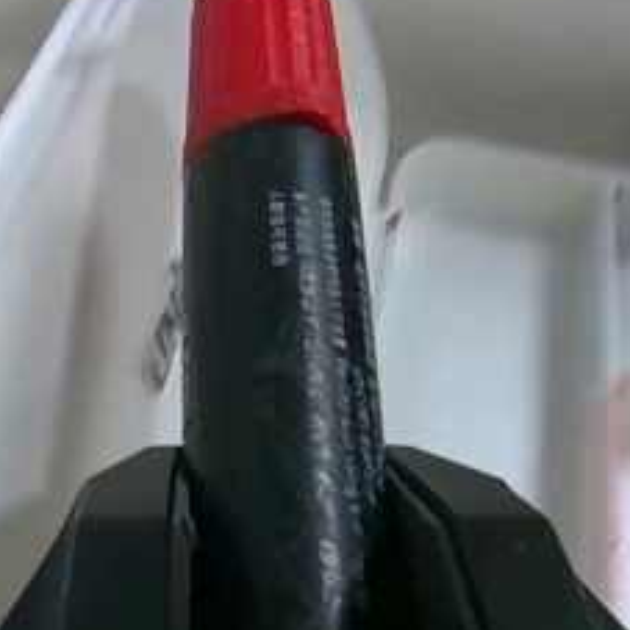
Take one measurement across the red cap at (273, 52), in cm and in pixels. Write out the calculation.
True size ≈ 1.6 cm
Edge pixels: (190, 61), (337, 46)
Apparent size = √((337 − 190)² + (61 − 46)²) = 148 px
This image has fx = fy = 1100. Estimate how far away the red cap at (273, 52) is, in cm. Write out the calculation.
Depth = focal length × true size / apparent size = 1100 × 1.6 / 148 = 11.9 cm
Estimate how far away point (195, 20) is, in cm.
13.0
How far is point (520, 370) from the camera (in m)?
0.238
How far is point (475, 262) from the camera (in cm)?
25.7
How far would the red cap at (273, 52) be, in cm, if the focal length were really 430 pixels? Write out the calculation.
Depth = focal length × true size / apparent size = 430 × 1.6 / 148 = 4.6 cm
